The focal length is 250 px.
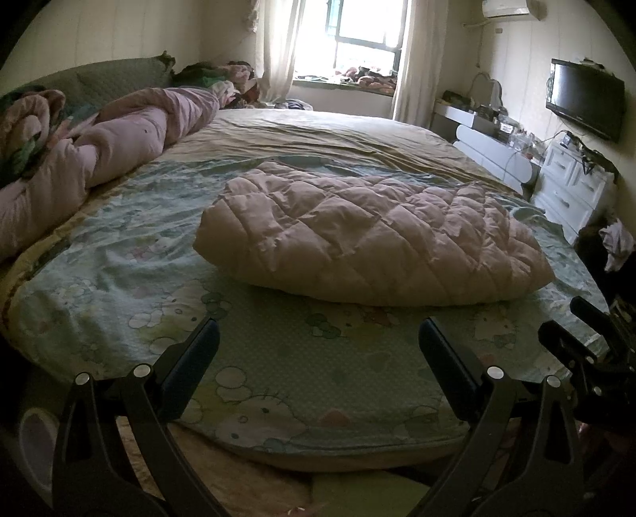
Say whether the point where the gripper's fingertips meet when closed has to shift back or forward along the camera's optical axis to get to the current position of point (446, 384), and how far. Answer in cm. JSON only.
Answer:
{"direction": "back", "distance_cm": 5.4}

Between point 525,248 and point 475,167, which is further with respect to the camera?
point 475,167

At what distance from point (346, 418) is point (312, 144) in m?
0.88

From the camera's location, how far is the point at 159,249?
1.187ft

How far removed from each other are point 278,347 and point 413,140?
125.0 centimetres

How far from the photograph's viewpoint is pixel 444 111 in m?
2.19

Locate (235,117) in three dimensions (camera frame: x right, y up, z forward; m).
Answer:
(-0.523, 0.862, 1.320)

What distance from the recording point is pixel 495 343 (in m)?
0.27

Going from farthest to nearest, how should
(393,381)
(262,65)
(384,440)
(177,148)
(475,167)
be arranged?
(262,65)
(475,167)
(177,148)
(393,381)
(384,440)

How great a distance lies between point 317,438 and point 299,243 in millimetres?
203

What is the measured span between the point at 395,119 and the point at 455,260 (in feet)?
9.07

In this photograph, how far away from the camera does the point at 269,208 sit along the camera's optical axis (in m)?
0.29

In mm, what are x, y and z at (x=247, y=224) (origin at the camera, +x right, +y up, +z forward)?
(-73, 30, 248)

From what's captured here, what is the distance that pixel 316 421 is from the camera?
7.85 inches

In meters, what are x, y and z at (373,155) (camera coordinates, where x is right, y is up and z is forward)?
(0.201, 0.351, 0.815)

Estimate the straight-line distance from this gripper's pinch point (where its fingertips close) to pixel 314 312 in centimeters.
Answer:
17.4

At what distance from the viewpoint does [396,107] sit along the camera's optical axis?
2348mm

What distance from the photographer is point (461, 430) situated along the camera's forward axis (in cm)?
18.2

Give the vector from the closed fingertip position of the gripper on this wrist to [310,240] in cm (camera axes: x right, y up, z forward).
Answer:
(-0.7, 4.8, 13.4)

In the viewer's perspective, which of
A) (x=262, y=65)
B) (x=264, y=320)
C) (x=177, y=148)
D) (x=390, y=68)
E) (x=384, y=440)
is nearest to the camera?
(x=384, y=440)

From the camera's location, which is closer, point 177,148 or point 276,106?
point 177,148

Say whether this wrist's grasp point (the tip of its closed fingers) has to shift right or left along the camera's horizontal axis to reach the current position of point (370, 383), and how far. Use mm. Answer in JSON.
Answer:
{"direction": "right", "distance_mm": 57}

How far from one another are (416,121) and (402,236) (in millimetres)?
2885

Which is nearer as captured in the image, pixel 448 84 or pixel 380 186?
pixel 380 186

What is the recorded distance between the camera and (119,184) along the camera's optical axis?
569 millimetres

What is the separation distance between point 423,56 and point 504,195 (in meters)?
2.42

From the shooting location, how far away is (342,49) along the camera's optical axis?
2485 millimetres
